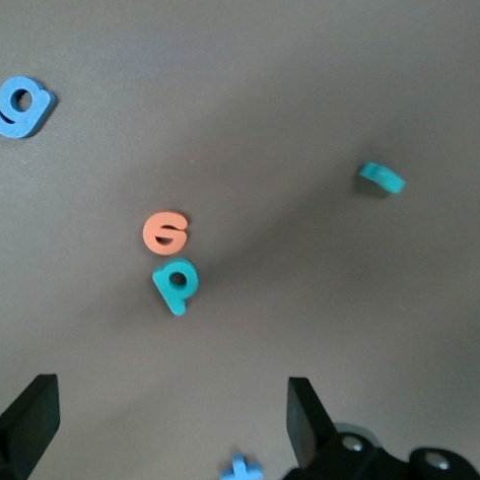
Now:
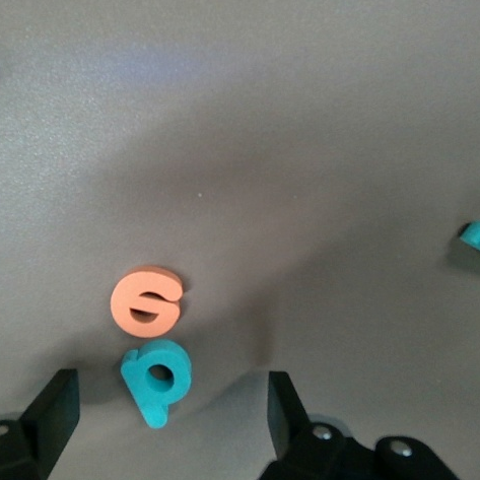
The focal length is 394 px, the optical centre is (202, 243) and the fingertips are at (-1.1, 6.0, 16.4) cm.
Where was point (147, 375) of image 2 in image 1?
[169, 280]
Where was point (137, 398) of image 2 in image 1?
[164, 295]
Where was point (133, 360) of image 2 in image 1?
[159, 271]
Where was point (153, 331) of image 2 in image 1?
[171, 250]
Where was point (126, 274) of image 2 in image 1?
[151, 215]
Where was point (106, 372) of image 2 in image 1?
[143, 281]
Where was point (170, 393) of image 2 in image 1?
[186, 290]
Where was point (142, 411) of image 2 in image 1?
[168, 304]
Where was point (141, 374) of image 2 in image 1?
[165, 279]
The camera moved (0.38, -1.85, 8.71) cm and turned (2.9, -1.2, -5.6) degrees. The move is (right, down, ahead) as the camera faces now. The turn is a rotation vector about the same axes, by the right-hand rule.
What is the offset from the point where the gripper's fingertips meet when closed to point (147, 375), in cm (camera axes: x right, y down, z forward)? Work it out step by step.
In image 1: (169, 280)
Lens distortion: small
Corrected for the turn = (169, 280) rotated by (-2.9, 1.2, 5.6) degrees = (173, 297)
Shift in y = 297 - 375 = -78 px
Pixels from centre = 297 - 243 = 54 px
Depth = (focal length * move down - pixels from centre * move ahead) / shift = (394 * (-1.85) - 54 * 8.71) / (-78) = (-728.9 - 470.34) / (-78) = -1199.24 / (-78) = 15.4 cm
Right of the camera = (x - centre x) * depth / focal length = (147 - 202) * 15.4 / 394 = -2.1 cm
Down from the camera = (y - centre y) * depth / focal length = (375 - 243) * 15.4 / 394 = 5.2 cm
From the fingertips = (right, down, depth) - fingertips = (-2.1, 5.2, 15.4) - (-1.1, 6.0, 16.4) = (-1.0, -0.8, -1.0) cm
Between the fingers? yes
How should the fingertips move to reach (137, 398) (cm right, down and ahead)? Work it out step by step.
In image 1: (164, 295)
Lens distortion: small
Corrected for the turn = (164, 295) rotated by (-2.9, 1.2, 5.6) degrees = (166, 312)
Shift in y = 312 - 398 = -86 px
Pixels from centre = 312 - 243 = 69 px
Depth = (focal length * move down - pixels from centre * move ahead) / shift = (394 * (-1.85) - 69 * 8.71) / (-86) = (-728.9 - 600.99) / (-86) = -1329.89 / (-86) = 15.5 cm
Right of the camera = (x - centre x) * depth / focal length = (137 - 202) * 15.5 / 394 = -2.6 cm
Down from the camera = (y - centre y) * depth / focal length = (398 - 243) * 15.5 / 394 = 6.1 cm
From the fingertips = (right, down, depth) - fingertips = (-2.6, 6.1, 15.5) - (-1.1, 6.0, 16.4) = (-1.5, 0.1, -0.9) cm
Between the fingers? yes
